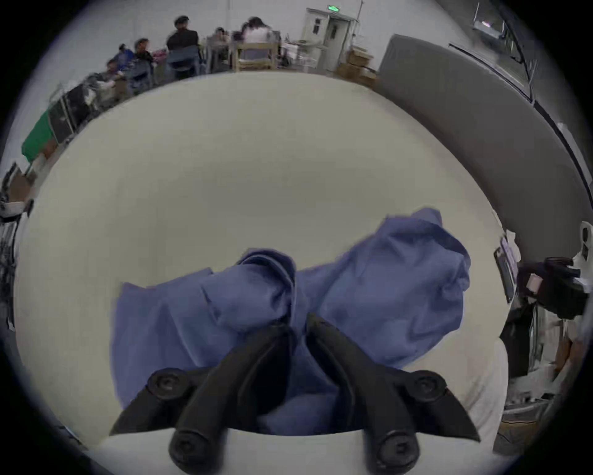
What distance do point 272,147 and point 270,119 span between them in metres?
0.121

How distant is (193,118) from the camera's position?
1.013 ft

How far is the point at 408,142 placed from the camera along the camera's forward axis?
42.5cm

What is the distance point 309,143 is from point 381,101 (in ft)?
2.523

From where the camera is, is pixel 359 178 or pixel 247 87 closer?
pixel 359 178

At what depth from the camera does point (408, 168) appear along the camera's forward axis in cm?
33.2

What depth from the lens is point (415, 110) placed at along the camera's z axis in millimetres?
636

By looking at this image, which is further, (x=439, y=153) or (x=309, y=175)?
(x=439, y=153)

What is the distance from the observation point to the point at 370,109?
0.520m

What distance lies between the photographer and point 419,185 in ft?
1.007

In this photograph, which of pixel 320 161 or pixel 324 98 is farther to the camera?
pixel 324 98

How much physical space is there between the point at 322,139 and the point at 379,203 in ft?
0.582

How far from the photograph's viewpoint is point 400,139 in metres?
0.419

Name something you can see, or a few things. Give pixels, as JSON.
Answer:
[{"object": "blue cloth", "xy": [384, 288]}]

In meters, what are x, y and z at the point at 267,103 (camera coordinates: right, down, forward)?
(-0.079, -0.370, 0.385)

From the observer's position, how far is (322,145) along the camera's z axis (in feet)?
0.990

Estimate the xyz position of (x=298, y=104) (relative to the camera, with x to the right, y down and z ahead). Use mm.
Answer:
(6, -381, 406)

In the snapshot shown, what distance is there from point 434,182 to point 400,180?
0.144 meters
